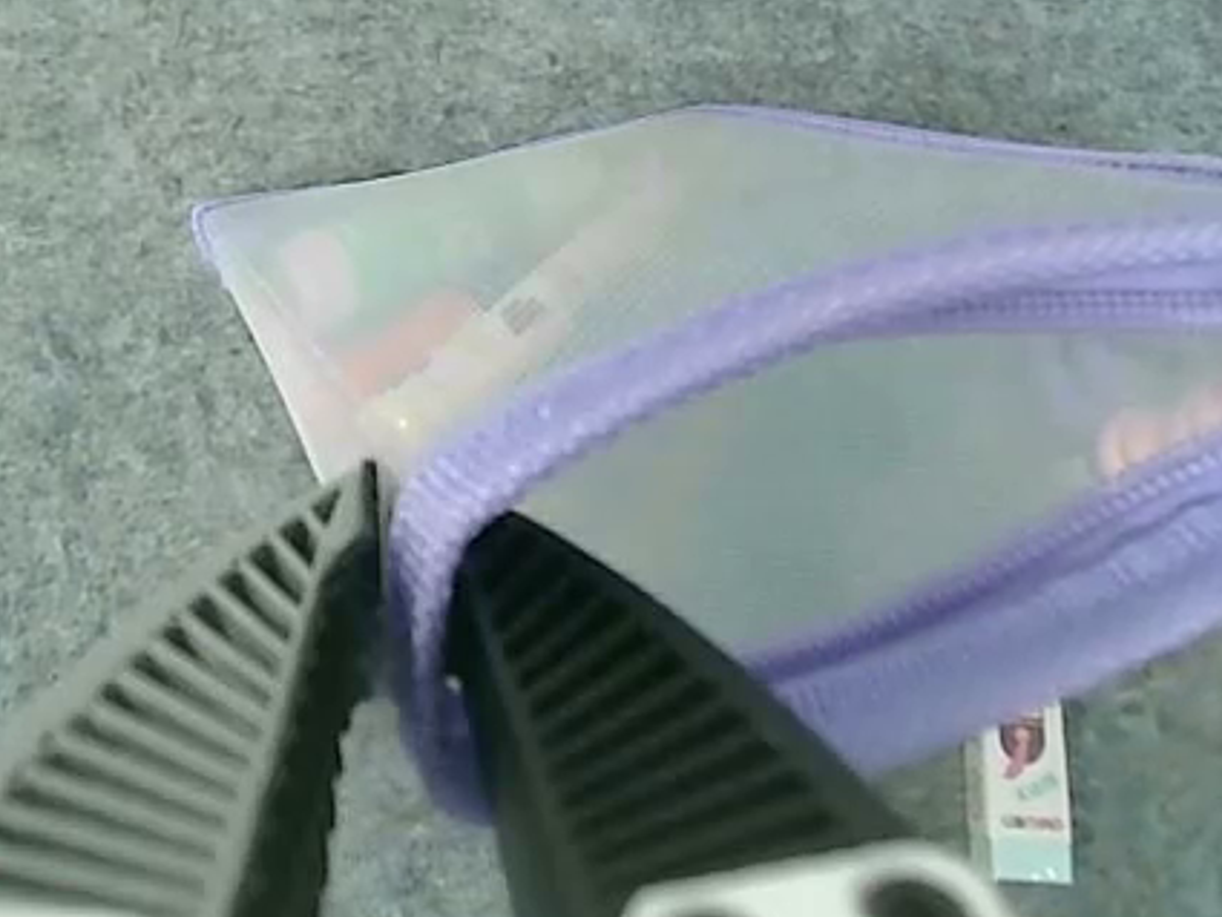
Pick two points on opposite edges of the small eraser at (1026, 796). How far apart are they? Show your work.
Actual size ≈ 2.0 cm
Edge pixels: (969, 800), (1066, 794)
Apparent size = √((1066 − 969)² + (800 − 794)²) = 97 px
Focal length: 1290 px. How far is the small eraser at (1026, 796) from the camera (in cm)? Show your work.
Distance from the camera = focal length × actual size / apparent size = 1290 × 2.0 / 97 = 26.6 cm
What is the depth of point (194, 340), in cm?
30.6
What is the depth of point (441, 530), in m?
0.111
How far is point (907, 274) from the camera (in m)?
0.117
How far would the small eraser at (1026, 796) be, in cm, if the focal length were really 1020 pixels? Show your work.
Distance from the camera = focal length × actual size / apparent size = 1020 × 2.0 / 97 = 21.0 cm
